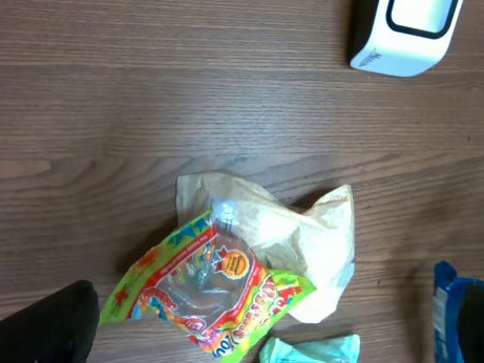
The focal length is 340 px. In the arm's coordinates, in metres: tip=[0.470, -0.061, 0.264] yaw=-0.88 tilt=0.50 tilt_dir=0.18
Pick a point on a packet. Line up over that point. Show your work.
Packet: pixel (200, 282)
Spot straight below the gripper: (208, 213)
Gap right in the picture ≈ -0.007 m
Gap up in the picture ≈ -0.060 m
Picture right, in the arm's axes = (cos(yaw), sin(yaw)) = (cos(-0.88), sin(-0.88)) = (0.637, -0.771)
Picture up, in the arm's axes = (-sin(yaw), cos(yaw)) = (0.771, 0.637)
Move = gap right × picture right + gap up × picture up = -0.007 × (0.637, -0.771) + (-0.060) × (0.771, 0.637) = (-0.051, -0.033) m
Target = tip + move = (0.470, -0.061) + (-0.051, -0.033) = (0.419, -0.094) m
Distance to move = √((-0.051)² + (-0.033)²) = 0.061 m
Lined up already (within 0.02 m)? 0.061 ≥ 0.02, so no
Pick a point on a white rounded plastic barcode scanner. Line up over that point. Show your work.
White rounded plastic barcode scanner: pixel (404, 31)
Spot straight below the gripper: (208, 213)
Gap right in the picture ≈ 0.186 m
Gap up in the picture ≈ 0.175 m
Picture right, in the arm's axes = (cos(yaw), sin(yaw)) = (cos(-0.88), sin(-0.88)) = (0.637, -0.771)
Picture up, in the arm's axes = (-sin(yaw), cos(yaw)) = (0.771, 0.637)
Move = gap right × picture right + gap up × picture up = 0.186 × (0.637, -0.771) + 0.175 × (0.771, 0.637) = (0.253, -0.032) m
Target = tip + move = (0.470, -0.061) + (0.253, -0.032) = (0.723, -0.093) m
Distance to move = √(0.253² + (-0.032)²) = 0.255 m
Lined up already (within 0.02 m)? 0.255 ≥ 0.02, so no
